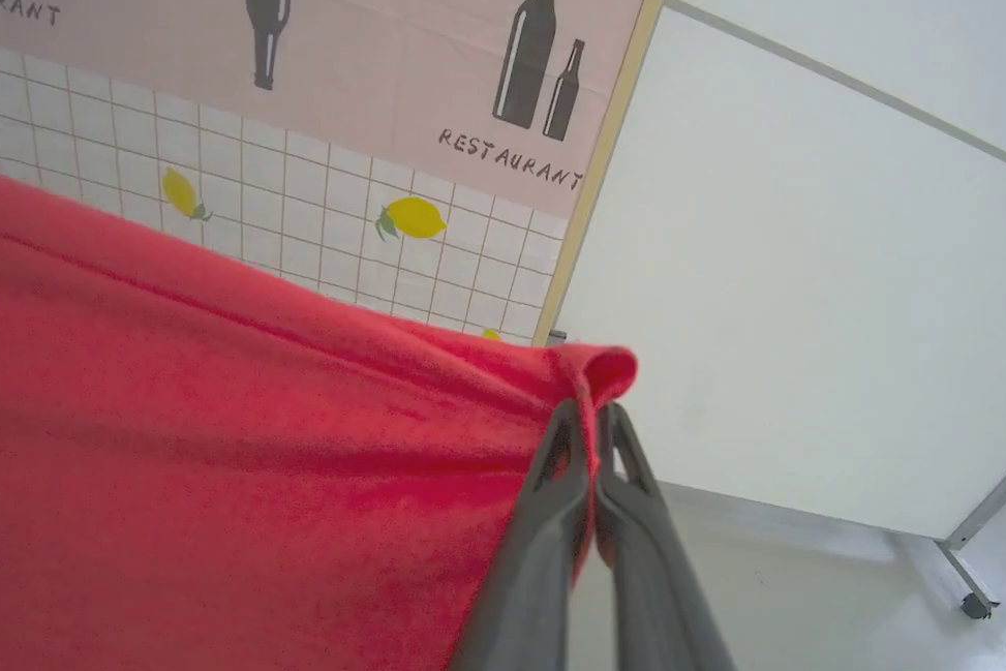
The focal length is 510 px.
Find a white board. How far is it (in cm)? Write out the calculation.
Pixel: (877, 304)
Edge pixels: (765, 502), (935, 129)
Apparent span = sqrt((935 - 765)^2 + (502 - 129)^2) = 410 px
Physical span: about 77.5 cm
Distance from the camera = focal length * physical span / apparent span = 510 * 77.5 / 410 = 96.4 cm
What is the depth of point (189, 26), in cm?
52.8
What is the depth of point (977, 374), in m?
1.000
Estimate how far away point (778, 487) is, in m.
1.132
